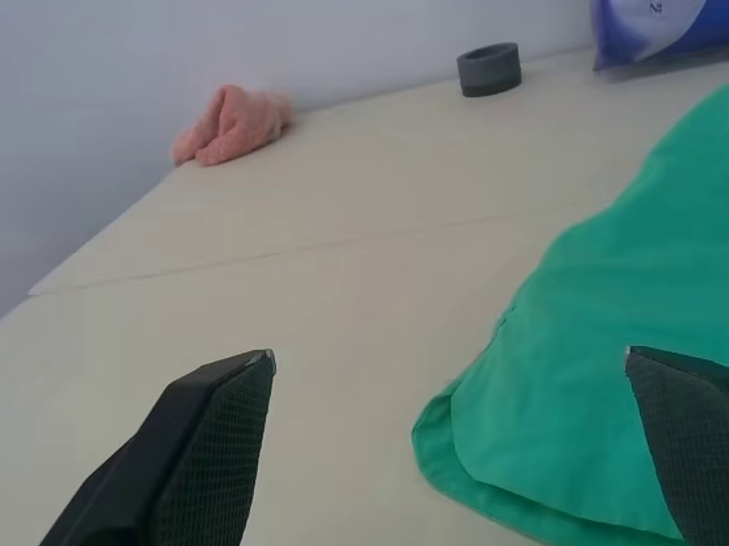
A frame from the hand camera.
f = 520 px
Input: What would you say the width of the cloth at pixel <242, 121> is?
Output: roughly 7.3 centimeters
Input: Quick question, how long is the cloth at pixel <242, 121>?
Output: Probably 15.3 centimeters.
